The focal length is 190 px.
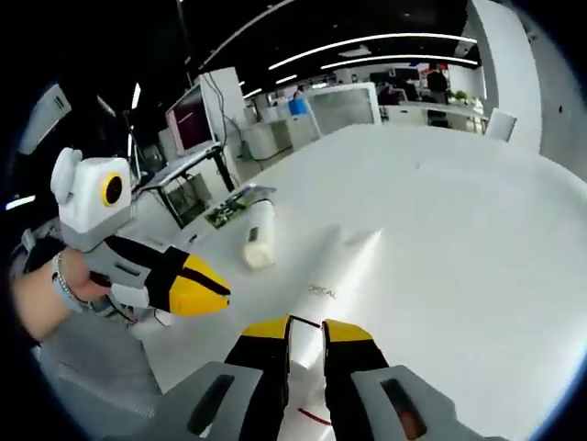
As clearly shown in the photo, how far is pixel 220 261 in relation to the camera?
0.924 ft

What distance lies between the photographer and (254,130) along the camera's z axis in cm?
317.0

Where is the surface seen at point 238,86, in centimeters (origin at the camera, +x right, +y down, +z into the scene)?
(-157.1, -333.5, 341.5)

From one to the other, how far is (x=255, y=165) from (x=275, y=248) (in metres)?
3.678

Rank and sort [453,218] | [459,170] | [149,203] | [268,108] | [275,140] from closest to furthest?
[453,218], [459,170], [149,203], [268,108], [275,140]

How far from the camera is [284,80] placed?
171.82 inches

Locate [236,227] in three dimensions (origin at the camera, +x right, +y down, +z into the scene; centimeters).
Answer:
(-13.1, -0.5, 35.1)

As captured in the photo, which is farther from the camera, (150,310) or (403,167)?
(403,167)

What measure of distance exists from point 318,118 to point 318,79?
500.6 cm

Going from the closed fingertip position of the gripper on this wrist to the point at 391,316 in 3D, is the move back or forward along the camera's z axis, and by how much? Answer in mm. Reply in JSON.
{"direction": "forward", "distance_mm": 27}

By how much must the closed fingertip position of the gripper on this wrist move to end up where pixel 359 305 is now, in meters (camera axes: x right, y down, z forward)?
(0.041, 0.018, 0.047)

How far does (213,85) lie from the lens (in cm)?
290.6

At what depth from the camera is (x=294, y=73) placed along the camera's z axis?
4.255 m

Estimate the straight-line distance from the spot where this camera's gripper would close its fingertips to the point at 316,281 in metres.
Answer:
0.055

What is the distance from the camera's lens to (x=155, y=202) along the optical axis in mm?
1253

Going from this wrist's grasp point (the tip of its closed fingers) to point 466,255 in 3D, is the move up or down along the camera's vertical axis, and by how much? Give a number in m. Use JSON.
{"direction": "up", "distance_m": 0.024}

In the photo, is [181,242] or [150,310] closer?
[150,310]

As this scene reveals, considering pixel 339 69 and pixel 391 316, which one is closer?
pixel 391 316

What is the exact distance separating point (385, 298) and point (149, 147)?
5375 mm

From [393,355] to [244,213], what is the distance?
35.5 centimetres

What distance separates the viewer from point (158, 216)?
130.5cm

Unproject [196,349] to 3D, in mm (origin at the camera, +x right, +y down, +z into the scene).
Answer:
(-124, 136, 164)

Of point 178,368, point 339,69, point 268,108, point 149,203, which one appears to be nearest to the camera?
point 178,368

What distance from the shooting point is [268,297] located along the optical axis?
209 millimetres

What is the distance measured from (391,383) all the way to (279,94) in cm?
573.1

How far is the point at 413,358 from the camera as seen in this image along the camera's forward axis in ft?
0.379

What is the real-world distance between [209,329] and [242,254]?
0.127 meters
